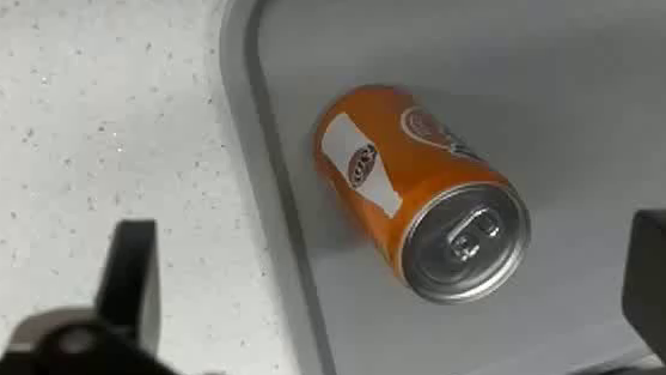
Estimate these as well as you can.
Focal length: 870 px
Along the viewing direction, how far away is the spot at (222,16) in inches? Leave out the unit.
=> 14.9
Please estimate how far the spot at (71,70) lies from the spot at (526,315). In inches, please. Leave out the unit.
=> 11.6
For this image, determine the depth of the spot at (365,194). In inches, please. Leave out the unit.
=> 14.2
Tell me if the spot at (71,70) is farther away than the spot at (526,315). True or false?
=> False
What margin of depth does the spot at (432,373) have over the spot at (8,325) in inches? Leave out the unit.
=> 4.1
How far into the scene is the spot at (495,333), counting from the camera in inches? Leave out the unit.
=> 20.3
What is the distance between the spot at (8,325) and the spot at (495,333), measured point to point in inches? Leave out the unit.
=> 10.6
In the actual world, the spot at (365,194) is how far from the spot at (432,373) in inches? Leave out the unit.
=> 7.4
